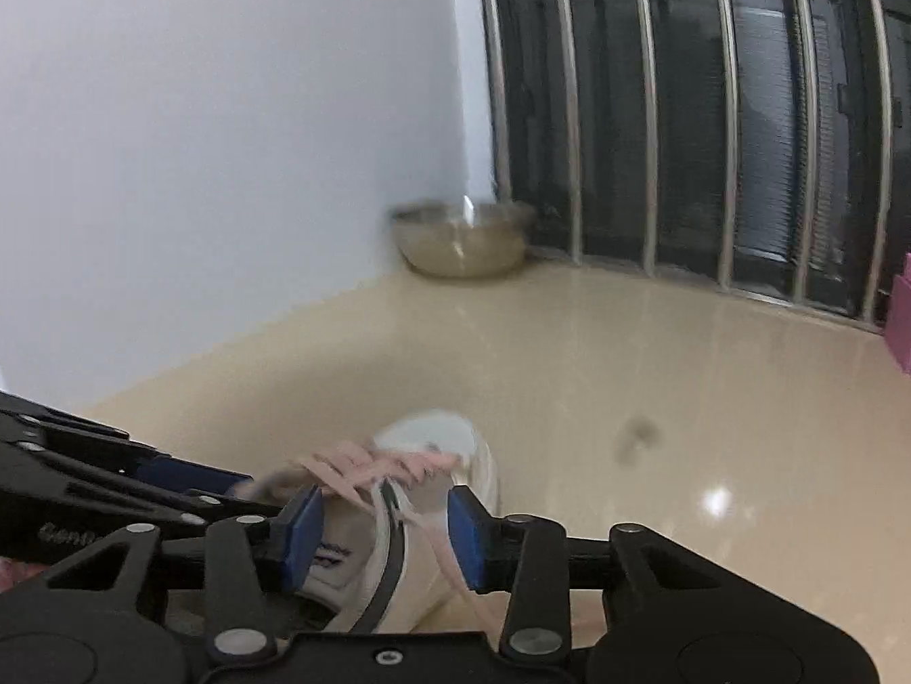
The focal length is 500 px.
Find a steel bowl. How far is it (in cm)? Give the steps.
Pixel: (465, 241)
Endpoints: (394, 238), (527, 238)
Span in pixels = 527 - 394 = 133 px
Physical span ~ 19.9 cm
Distance = focal length * physical span / span in pixels = 500 * 19.9 / 133 = 74.8 cm
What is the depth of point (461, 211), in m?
0.822
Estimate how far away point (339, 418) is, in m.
0.396
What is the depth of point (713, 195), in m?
0.625
